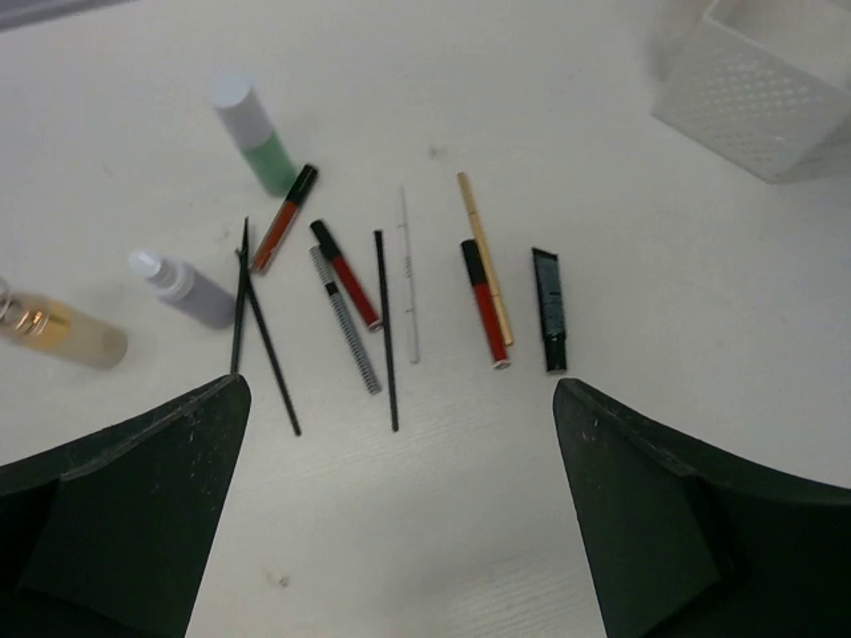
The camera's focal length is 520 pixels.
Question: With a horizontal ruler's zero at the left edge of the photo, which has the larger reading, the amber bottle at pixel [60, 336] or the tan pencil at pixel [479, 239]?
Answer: the tan pencil

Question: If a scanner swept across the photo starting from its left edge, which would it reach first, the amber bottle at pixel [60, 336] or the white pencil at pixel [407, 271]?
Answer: the amber bottle

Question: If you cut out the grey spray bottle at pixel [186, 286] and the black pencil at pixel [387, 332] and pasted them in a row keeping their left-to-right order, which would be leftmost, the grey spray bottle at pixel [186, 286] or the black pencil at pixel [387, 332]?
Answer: the grey spray bottle

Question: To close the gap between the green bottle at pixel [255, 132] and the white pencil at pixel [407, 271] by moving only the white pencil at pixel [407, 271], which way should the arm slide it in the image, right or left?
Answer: left

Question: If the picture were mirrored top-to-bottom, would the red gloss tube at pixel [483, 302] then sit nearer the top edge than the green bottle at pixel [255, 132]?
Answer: yes

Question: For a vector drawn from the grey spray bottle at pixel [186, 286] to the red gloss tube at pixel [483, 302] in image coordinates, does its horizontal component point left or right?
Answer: right

